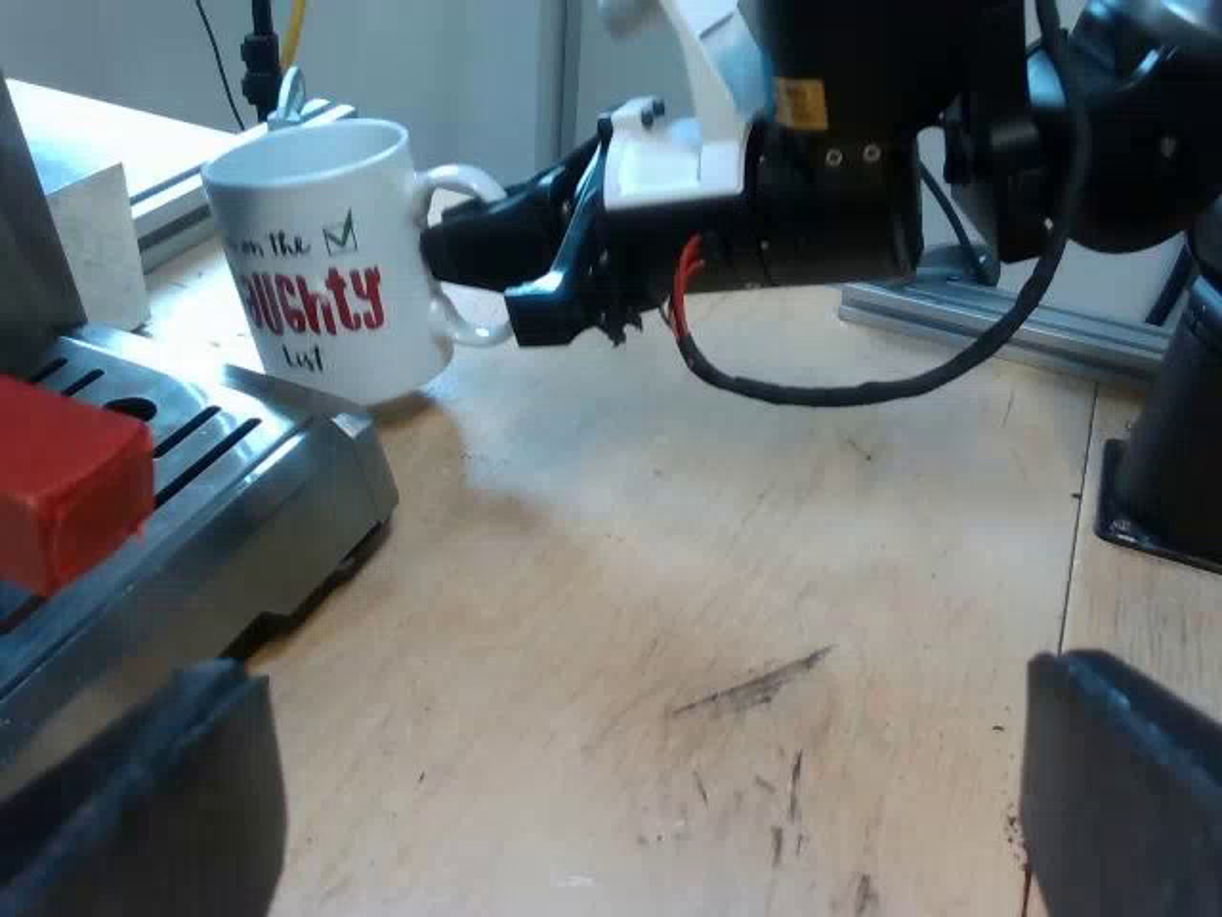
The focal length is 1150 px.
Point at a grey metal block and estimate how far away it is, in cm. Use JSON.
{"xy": [86, 239], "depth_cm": 49.2}
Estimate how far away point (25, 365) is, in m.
0.406
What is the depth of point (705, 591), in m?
0.429
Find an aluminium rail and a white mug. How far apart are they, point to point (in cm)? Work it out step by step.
Aluminium rail: at (1098, 341), depth ≈ 58.1 cm
White mug: at (325, 258), depth ≈ 43.6 cm
Gap in the image plane ≈ 34.9 cm
Depth gap = 58.1 − 43.6 = 14.5 cm
Total distance = √(gap in the image plane² + depth gap²) = √(34.9² + 14.5²) = 37.8 cm
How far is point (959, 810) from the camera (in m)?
0.357
